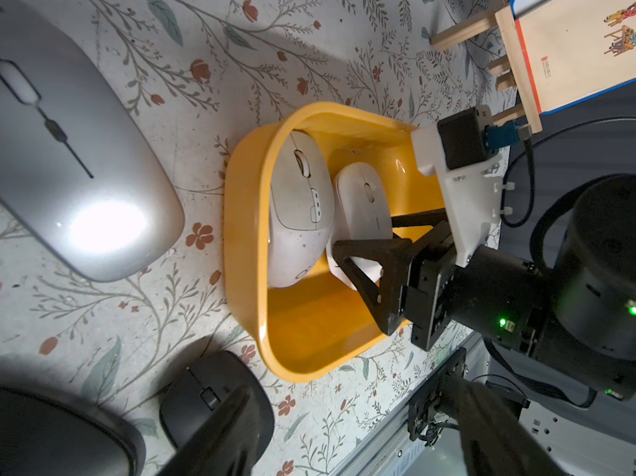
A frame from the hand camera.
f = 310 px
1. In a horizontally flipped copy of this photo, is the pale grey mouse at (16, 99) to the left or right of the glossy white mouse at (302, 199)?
right
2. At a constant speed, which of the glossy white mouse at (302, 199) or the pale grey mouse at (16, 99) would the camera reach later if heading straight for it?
the glossy white mouse
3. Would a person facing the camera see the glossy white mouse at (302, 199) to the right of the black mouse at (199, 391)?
no
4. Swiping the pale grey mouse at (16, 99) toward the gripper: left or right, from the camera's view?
right
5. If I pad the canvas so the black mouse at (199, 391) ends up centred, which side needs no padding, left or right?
right
